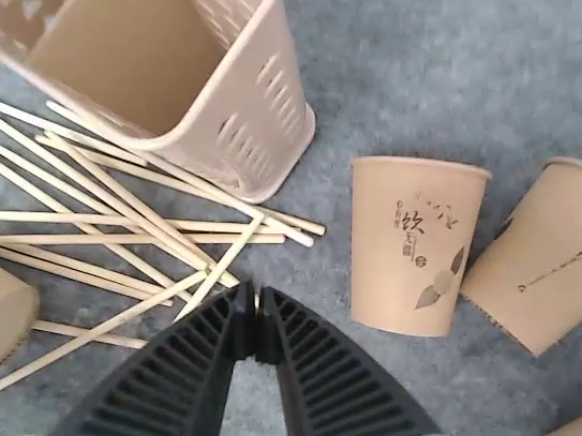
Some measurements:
delta depth the surface at (x=105, y=174) vs the surface at (x=167, y=391)? I need it in cm. -> 22.0 cm
delta depth the surface at (x=211, y=210) vs the surface at (x=498, y=251)? I need it in cm. -> 5.5 cm
delta depth the surface at (x=214, y=196) vs the surface at (x=547, y=209)? I need it in cm. -> 6.2 cm
Tell me how far into the scene the surface at (x=168, y=264) sits, measured from the camera. I need it in cm. -> 30.7 cm
How much is the distance from the surface at (x=214, y=196) to the surface at (x=498, y=251)? I need it in cm. -> 16.6 cm
